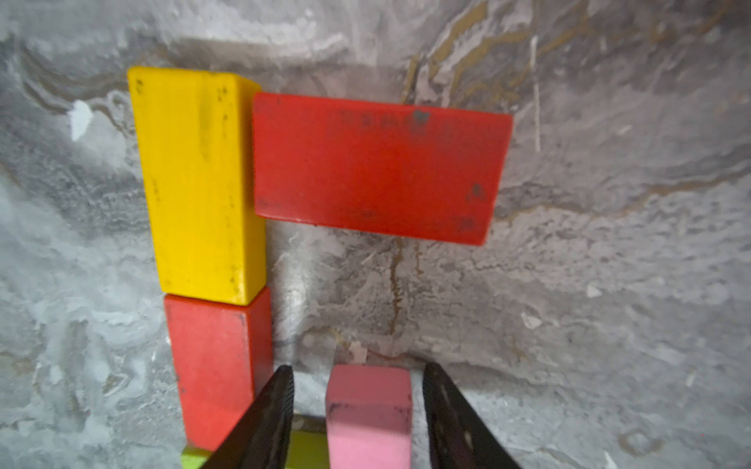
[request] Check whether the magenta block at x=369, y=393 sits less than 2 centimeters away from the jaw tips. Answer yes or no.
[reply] yes
